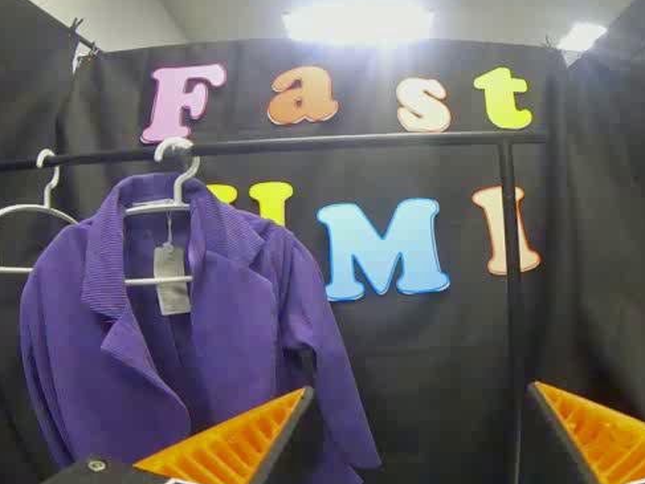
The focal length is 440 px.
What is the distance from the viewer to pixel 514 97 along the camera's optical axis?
1230 mm

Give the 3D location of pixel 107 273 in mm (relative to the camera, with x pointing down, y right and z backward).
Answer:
(43, -228, -408)

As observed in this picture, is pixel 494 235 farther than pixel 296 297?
Yes

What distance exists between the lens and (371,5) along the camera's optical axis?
3.16 m

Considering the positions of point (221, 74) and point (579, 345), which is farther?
point (221, 74)

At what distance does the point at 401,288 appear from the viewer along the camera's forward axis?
1102 millimetres

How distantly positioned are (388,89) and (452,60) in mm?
270

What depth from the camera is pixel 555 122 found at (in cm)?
117.6

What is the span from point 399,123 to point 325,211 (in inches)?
15.32

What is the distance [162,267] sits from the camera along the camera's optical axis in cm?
50.5

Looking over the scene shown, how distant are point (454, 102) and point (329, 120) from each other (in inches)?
16.11

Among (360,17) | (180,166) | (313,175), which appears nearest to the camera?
(180,166)

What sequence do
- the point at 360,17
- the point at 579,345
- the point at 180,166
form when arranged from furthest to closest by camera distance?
the point at 360,17 → the point at 579,345 → the point at 180,166

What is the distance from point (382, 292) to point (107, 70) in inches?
54.20

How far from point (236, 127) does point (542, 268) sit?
1.05 m

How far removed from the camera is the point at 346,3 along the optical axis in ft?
10.35

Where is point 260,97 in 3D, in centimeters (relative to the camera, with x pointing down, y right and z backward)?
(-52.3, -22.2, -131.6)

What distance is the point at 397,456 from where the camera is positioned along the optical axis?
40.27 inches

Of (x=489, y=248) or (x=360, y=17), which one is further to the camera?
(x=360, y=17)

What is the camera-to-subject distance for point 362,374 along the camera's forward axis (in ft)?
3.48

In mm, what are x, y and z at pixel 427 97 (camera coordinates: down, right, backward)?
(-521, 321, -1251)

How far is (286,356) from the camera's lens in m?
0.58

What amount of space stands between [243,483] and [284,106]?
1.33m
